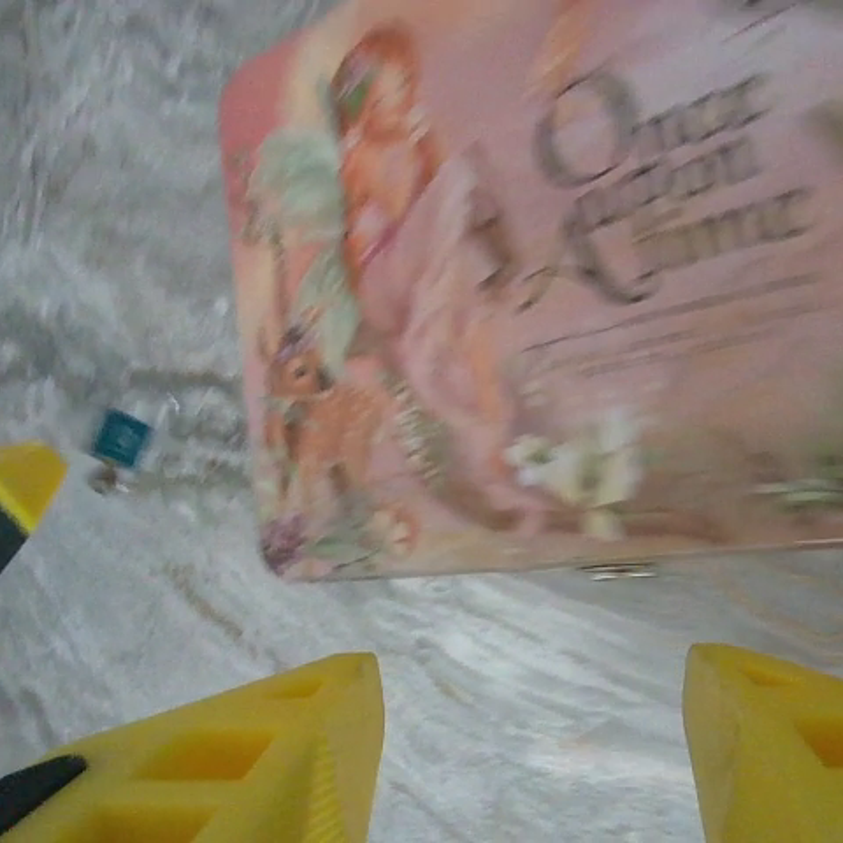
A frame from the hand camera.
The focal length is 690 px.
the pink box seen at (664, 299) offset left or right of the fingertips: Right by 33mm.
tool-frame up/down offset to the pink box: Up by 28mm.
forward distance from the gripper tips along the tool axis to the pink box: 92mm.
